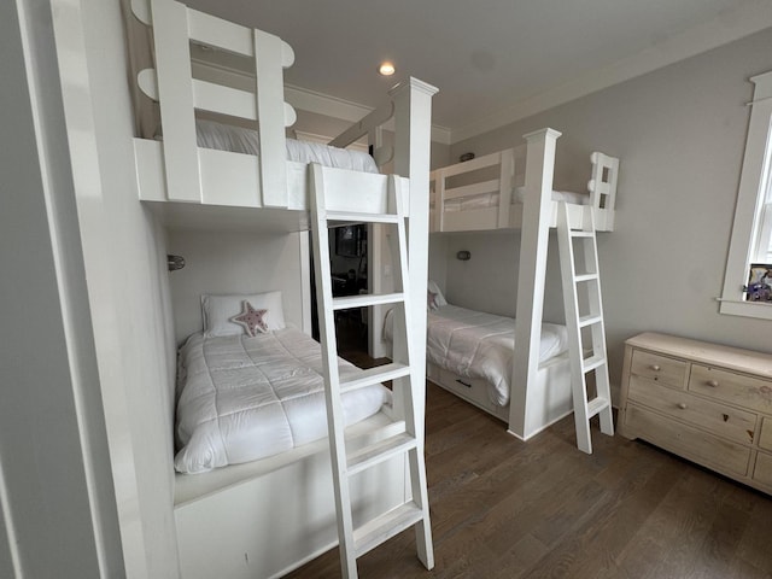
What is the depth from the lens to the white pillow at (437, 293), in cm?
381.6
